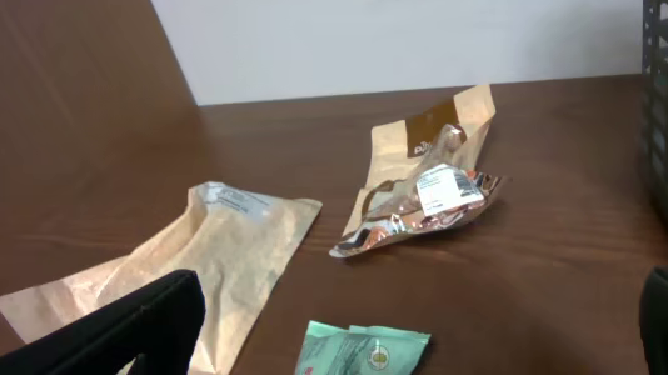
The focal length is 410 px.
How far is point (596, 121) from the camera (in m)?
0.474
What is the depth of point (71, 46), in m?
0.529
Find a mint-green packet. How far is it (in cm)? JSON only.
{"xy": [363, 350], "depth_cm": 23.3}
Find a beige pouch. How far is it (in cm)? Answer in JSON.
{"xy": [235, 235], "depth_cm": 35.1}
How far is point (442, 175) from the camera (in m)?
0.340
